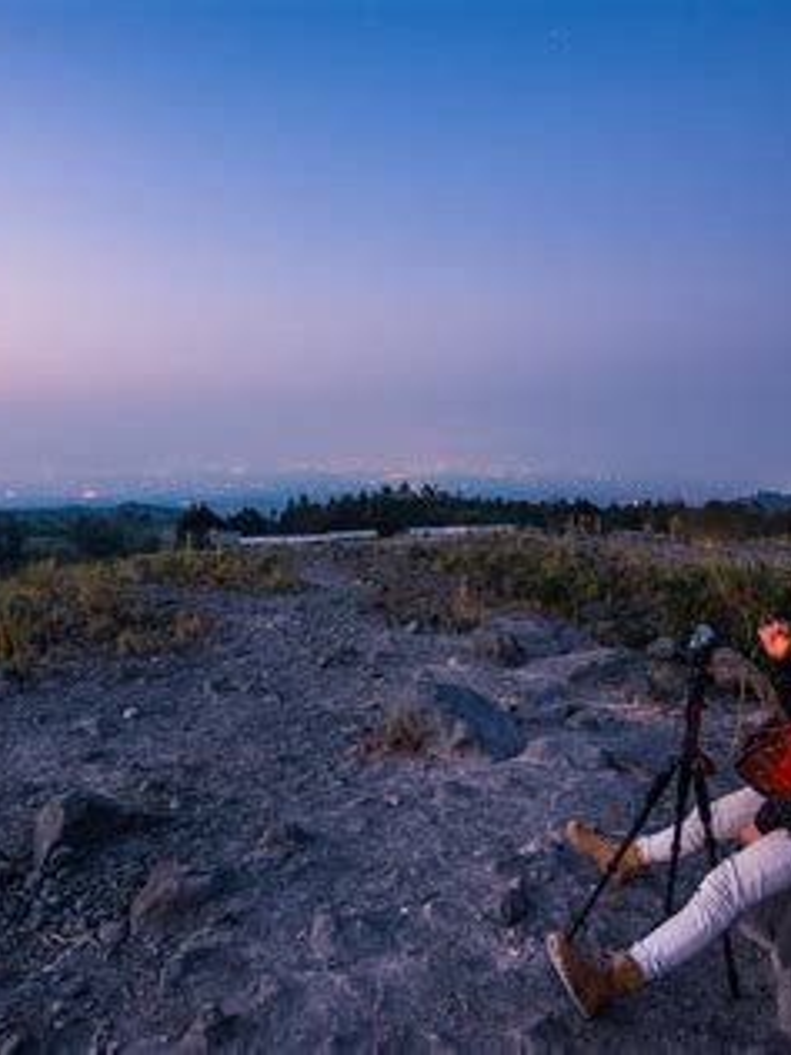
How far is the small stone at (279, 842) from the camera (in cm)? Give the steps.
Edges: (256, 839), (311, 839)
Actual size ~ 28.2 cm
Size in pixels = 311 - 256 = 55 px
Focal length ~ 930 px
Distance from the camera = focal length * actual size / size in pixels = 930 * 28.2 / 55 = 476.8 cm
